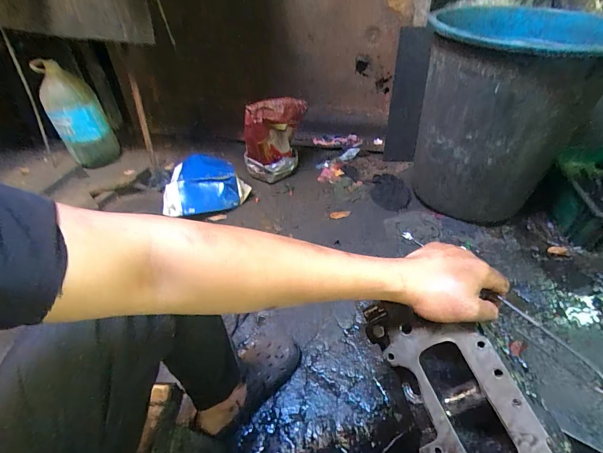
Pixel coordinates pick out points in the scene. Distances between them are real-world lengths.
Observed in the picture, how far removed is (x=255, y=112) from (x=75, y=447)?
102.3 centimetres

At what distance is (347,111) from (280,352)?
3.861ft

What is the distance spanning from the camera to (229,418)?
25.51 inches

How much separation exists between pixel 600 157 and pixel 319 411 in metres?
1.31

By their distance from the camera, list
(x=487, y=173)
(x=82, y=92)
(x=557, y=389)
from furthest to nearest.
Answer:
(x=82, y=92), (x=487, y=173), (x=557, y=389)

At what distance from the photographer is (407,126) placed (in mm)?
1315

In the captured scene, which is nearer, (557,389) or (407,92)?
(557,389)

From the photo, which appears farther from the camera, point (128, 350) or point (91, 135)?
point (91, 135)

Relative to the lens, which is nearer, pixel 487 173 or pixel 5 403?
pixel 5 403

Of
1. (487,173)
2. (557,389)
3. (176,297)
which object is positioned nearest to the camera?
(176,297)

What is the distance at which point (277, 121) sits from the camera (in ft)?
4.06

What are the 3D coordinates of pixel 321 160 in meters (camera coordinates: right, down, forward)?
(0.093, -0.299, 1.485)

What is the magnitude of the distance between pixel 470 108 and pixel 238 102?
40.17 inches

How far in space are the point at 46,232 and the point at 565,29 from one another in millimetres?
1278

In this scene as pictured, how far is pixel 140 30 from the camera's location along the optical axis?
1144 mm

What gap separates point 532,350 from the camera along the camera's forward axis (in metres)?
0.79

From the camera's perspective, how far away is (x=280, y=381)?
0.75 m

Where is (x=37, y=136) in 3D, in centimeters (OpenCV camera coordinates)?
(-123.8, -42.4, 153.8)

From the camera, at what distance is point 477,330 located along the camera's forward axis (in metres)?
0.33

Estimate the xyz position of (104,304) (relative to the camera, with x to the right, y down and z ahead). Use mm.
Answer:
(-150, 59, 248)

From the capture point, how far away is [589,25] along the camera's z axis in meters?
0.88

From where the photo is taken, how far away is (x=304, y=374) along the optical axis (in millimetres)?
779

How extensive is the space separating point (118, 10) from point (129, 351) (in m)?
1.20
